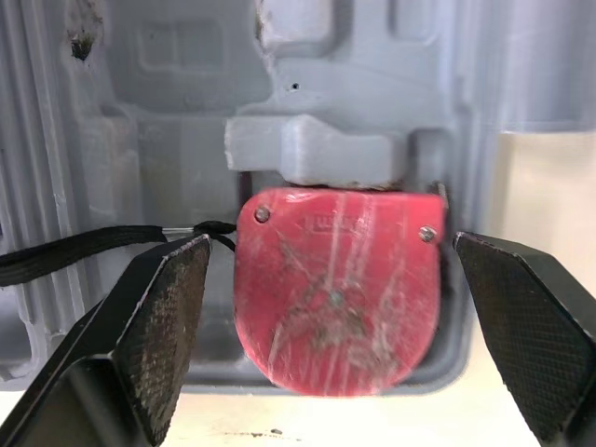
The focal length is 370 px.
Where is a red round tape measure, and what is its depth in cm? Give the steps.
Pixel: (338, 291)
Opposite edges: (235, 288), (439, 297)
Size in the image = √((439 − 235)² + (297 − 288)²) = 204 px
Actual size ≈ 5.4 cm
Distance = focal length × actual size ÷ size in the image = 370 × 5.4 ÷ 204 = 9.8 cm
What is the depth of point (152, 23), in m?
0.10
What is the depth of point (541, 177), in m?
0.11
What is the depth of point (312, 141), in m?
0.10
